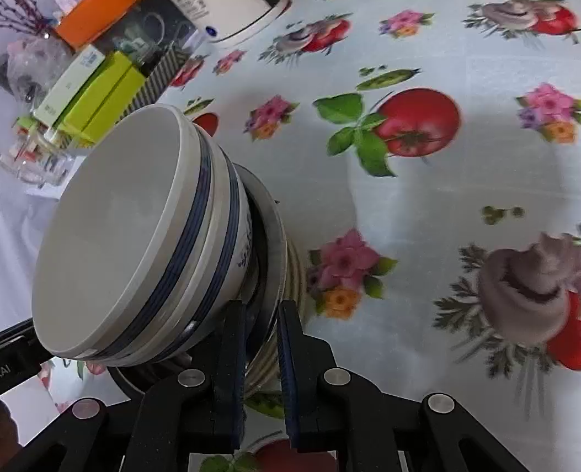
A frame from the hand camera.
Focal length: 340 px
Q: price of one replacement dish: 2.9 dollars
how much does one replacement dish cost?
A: one replacement dish costs 2.9 dollars.
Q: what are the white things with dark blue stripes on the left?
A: stacked bowls
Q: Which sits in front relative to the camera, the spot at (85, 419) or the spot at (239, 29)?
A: spot at (85, 419)
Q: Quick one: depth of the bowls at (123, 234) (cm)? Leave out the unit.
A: 15.7
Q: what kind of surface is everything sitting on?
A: a tablecloth with fruit and flowers
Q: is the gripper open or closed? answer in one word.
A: open
